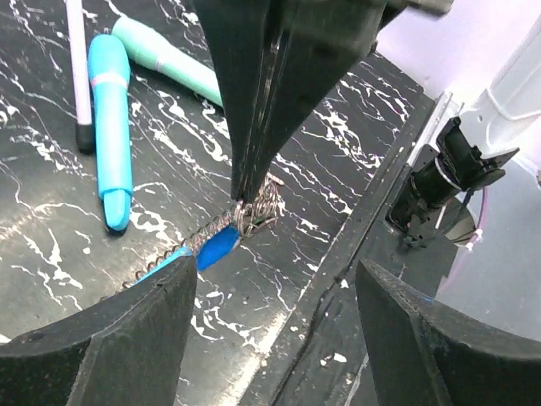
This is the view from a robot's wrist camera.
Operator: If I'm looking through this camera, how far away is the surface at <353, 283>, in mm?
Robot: approx. 465 millimetres
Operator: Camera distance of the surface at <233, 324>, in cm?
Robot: approx. 38.3 centimetres
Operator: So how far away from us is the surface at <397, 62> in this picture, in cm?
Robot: approx. 76.2 centimetres
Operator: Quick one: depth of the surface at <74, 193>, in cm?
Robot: approx. 39.1 centimetres
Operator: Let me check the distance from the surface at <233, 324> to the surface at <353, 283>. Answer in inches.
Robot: approx. 6.4 inches
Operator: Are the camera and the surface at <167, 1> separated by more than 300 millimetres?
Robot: yes
